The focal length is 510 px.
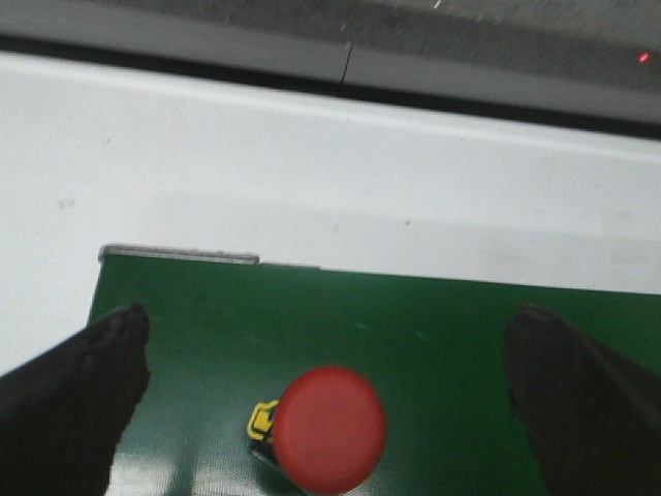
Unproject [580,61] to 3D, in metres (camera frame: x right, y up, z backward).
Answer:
(0.181, 0.120, -0.372)

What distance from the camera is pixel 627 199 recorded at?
419mm

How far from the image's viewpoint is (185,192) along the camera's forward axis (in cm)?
35.5

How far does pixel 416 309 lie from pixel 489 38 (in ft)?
0.673

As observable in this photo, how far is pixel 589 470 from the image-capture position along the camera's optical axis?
81 millimetres

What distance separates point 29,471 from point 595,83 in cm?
43.3

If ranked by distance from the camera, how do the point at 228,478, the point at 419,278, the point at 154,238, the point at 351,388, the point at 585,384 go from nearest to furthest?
the point at 585,384, the point at 351,388, the point at 228,478, the point at 419,278, the point at 154,238

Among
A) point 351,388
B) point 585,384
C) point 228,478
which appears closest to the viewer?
point 585,384

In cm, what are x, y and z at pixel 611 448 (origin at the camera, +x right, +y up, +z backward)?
(4.1, -3.2, -7.5)

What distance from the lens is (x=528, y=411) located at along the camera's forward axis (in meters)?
0.102

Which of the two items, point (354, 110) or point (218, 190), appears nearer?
point (218, 190)

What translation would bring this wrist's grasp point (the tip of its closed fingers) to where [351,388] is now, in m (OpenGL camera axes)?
(0.007, -0.018, -0.047)

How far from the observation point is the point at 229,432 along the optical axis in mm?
228

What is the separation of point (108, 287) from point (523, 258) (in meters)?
0.280

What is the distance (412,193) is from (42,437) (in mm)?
339

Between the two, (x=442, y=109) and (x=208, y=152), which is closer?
(x=208, y=152)

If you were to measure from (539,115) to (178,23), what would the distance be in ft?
0.994

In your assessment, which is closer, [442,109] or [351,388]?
[351,388]

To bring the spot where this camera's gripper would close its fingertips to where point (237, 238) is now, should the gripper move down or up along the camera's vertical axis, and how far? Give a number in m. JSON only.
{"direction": "up", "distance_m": 0.025}

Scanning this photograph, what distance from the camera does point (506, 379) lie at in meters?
0.111

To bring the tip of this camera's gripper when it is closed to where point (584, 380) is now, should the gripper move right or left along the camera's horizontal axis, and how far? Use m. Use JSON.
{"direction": "right", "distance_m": 0.041}

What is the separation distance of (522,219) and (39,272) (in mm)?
336

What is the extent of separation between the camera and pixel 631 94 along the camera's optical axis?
1.358 feet

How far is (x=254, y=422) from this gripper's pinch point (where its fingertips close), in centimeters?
13.2

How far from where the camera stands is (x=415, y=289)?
274mm

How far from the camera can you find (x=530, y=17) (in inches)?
13.77

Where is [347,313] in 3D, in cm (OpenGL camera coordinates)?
(0.8, -4.5, -26.2)
